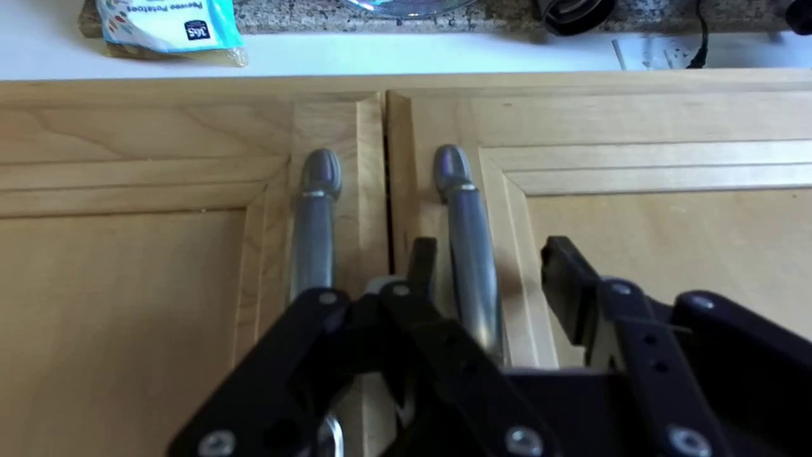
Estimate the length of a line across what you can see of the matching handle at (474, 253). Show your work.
Physical size ~ 1.3 cm
Edge pixels: (452, 258), (492, 251)
Size in the image = sqrt((492 - 452)**2 + (258 - 251)**2) = 41 px
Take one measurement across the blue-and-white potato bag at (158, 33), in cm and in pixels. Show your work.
Physical size ~ 16.9 cm
Edge pixels: (103, 33), (238, 33)
Size in the image = 238 - 103 = 135 px
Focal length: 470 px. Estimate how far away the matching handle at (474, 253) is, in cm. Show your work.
Distance = focal length * physical size / size in the image = 470 * 1.3 / 41 = 14.9 cm
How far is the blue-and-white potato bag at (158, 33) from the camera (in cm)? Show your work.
Distance = focal length * physical size / size in the image = 470 * 16.9 / 135 = 58.8 cm
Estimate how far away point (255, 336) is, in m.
0.164
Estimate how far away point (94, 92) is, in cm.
20.9
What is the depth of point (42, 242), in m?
0.181
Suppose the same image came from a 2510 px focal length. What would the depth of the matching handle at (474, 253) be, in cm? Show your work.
Distance = focal length * physical size / size in the image = 2510 * 1.3 / 41 = 79.6 cm
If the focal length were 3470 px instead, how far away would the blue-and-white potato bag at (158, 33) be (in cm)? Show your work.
Distance = focal length * physical size / size in the image = 3470 * 16.9 / 135 = 434.4 cm
